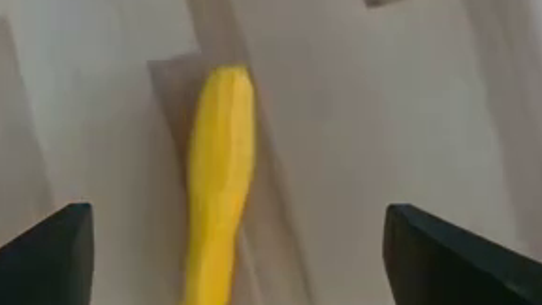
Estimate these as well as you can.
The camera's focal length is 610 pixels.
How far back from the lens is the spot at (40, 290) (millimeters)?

75 mm.

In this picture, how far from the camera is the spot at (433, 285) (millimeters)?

93 mm.

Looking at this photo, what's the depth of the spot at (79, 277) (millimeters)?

90 mm.

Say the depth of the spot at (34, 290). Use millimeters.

74 mm.

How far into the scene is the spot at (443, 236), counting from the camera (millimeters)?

94 mm.

